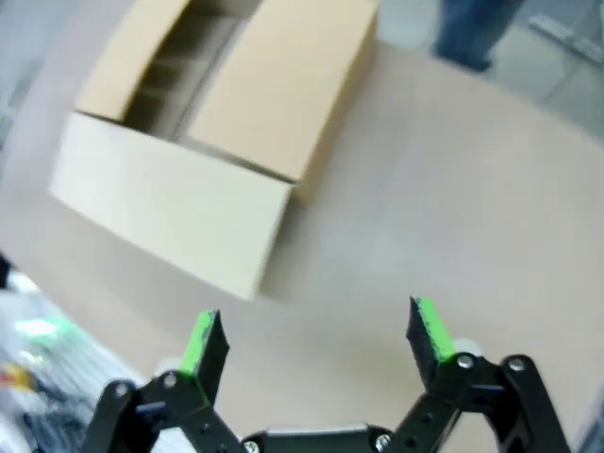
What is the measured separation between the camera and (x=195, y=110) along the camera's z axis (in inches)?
18.52

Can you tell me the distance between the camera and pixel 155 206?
36.1 centimetres

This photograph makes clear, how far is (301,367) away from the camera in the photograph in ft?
1.320

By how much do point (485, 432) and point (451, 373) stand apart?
0.366m

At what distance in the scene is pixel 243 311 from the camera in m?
0.428

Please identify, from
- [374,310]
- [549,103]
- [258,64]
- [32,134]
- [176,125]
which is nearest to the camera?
[258,64]

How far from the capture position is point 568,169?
0.348 meters

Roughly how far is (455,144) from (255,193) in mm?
255

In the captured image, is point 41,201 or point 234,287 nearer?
point 234,287

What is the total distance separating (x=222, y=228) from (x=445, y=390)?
0.938 ft

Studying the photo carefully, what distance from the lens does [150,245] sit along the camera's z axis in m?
0.364

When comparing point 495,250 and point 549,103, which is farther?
point 549,103

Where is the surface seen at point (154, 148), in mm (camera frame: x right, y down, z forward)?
(-170, -97, 360)

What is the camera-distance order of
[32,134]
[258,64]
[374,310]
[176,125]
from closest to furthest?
[258,64]
[374,310]
[176,125]
[32,134]

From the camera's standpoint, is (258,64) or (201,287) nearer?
(258,64)

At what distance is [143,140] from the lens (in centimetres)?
36.5

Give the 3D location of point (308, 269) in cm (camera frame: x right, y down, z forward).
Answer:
(0.7, 4.4, 41.5)

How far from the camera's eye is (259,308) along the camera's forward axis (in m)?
0.424

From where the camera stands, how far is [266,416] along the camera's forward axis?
40.6 cm

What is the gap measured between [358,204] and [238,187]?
15.2 cm

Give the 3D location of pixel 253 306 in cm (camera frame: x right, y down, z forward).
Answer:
(-6.2, 9.3, 42.6)

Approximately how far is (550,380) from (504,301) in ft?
0.424

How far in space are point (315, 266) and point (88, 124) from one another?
1.201ft
